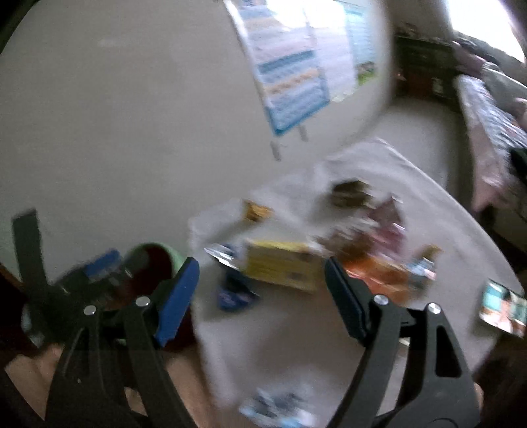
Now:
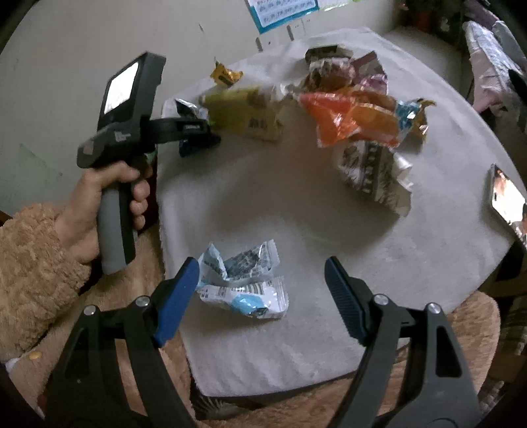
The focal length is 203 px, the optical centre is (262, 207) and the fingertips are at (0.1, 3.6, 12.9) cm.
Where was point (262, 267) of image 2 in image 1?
[303, 406]
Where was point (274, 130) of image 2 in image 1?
[308, 283]
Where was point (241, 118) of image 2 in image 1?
[278, 270]
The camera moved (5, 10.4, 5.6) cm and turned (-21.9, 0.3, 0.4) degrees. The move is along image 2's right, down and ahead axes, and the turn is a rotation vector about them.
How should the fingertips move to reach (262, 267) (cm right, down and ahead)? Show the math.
Match in image 1: (303, 406)
Lens distortion: too large to triangulate
Estimated depth ≈ 18.4 cm
Right of the camera ≈ 0.0 cm
Down from the camera ≈ 5.6 cm
From the fingertips = (right, down, depth) - fingertips = (0.0, 5.6, 18.4) - (0.1, 3.6, 12.9) = (-0.1, 2.0, 5.5) cm
Between the fingers? no
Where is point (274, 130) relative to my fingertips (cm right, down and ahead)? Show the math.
Match in image 1: (308, 283)
Lens distortion: too large to triangulate
Estimated depth ≈ 22.6 cm
Right of the camera ≈ 1.4 cm
Down from the camera ≈ -9.0 cm
From the fingertips = (right, down, depth) - fingertips = (1.4, -9.0, 22.6) - (0.1, 3.6, 12.9) = (1.3, -12.6, 9.7) cm
Between the fingers? no
